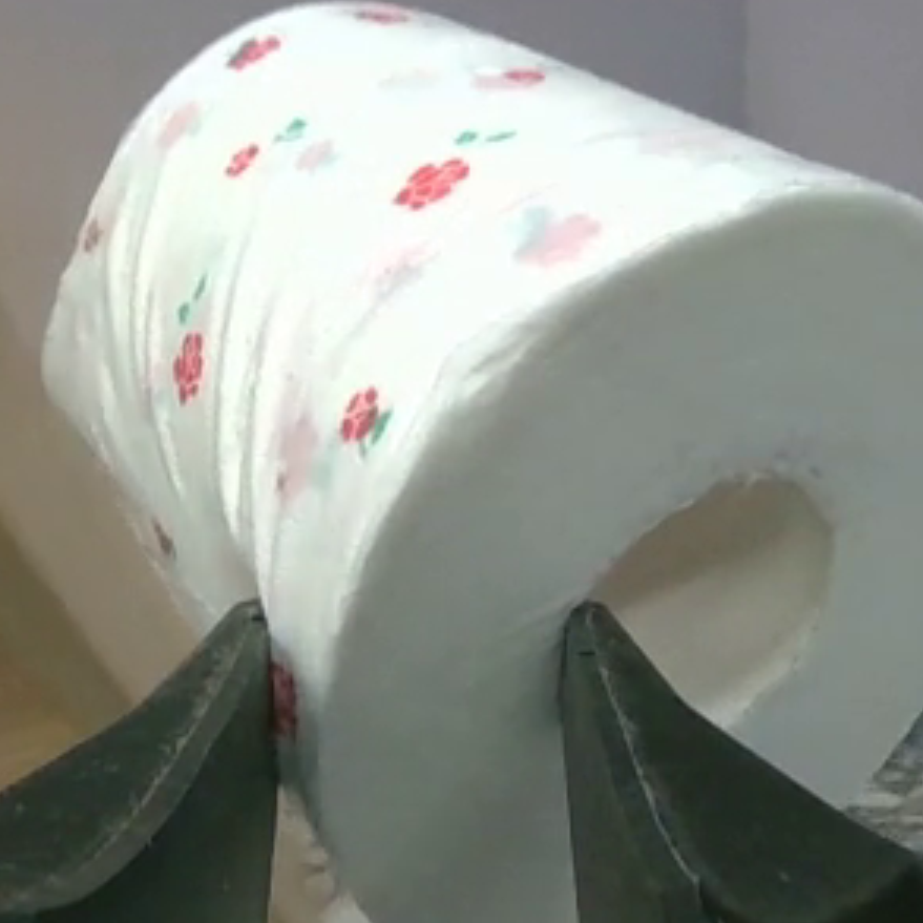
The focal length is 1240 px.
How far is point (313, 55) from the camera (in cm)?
18.1
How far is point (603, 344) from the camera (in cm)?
11.8
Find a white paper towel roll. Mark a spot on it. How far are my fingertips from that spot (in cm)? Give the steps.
Where the fingertips would meet: at (427, 627), depth ≈ 14.9 cm
White paper towel roll: at (429, 316), depth ≈ 12.2 cm
Ahead = object depth - fingertip depth = 12.2 - 14.9 = -2.7 cm
Right of the fingertips ≈ 0.1 cm
Down from the fingertips ≈ -3.4 cm
Straight-line distance = √(ahead² + right² + down²) = √((-2.7)² + 0.1² + (-3.4)²) = 4.3 cm
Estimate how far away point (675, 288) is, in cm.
11.9
